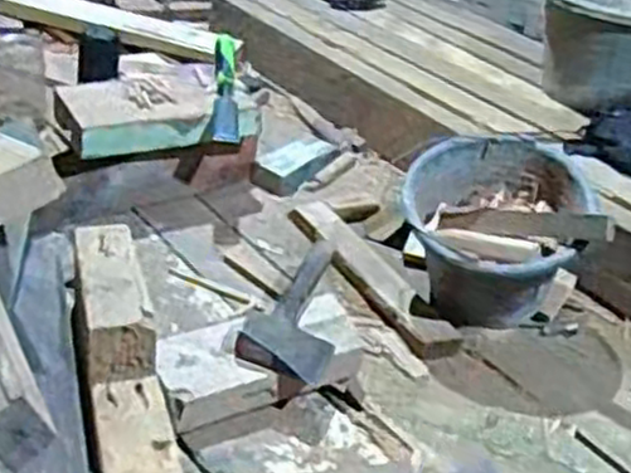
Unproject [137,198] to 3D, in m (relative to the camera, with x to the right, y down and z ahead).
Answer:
(-0.266, -0.061, 1.375)

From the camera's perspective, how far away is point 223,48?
1.42 meters

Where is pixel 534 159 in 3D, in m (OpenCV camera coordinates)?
(0.301, -0.108, 1.236)

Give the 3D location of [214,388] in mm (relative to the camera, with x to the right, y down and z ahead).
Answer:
(-109, 162, 1018)

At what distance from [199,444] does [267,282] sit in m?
0.32

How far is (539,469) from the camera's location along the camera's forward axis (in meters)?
1.03

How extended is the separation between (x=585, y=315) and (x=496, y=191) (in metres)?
0.22

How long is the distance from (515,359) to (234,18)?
41.85 inches

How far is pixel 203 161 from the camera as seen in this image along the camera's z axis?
55.48 inches

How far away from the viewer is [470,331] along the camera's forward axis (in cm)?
120.1

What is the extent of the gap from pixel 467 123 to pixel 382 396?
57.6cm

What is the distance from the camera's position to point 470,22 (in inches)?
92.03

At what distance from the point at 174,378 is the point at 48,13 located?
1.11 metres

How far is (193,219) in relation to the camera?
4.539 feet

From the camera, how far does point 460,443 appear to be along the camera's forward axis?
104.9 centimetres

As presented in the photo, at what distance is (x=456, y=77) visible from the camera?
1.62 m

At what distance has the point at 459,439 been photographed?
3.469 ft
